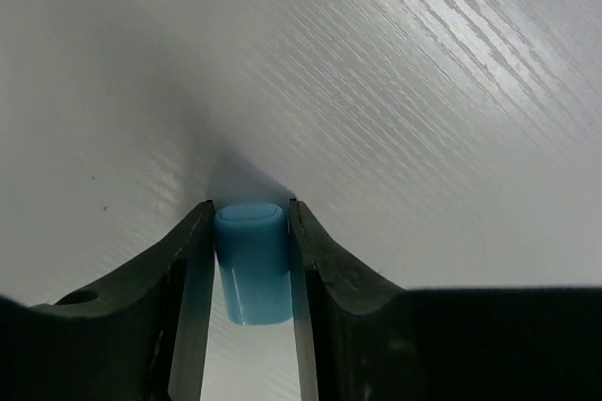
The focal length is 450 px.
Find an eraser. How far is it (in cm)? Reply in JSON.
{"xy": [252, 240], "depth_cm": 13.5}
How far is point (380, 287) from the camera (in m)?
0.077
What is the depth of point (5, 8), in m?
0.125
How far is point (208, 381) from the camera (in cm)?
17.7
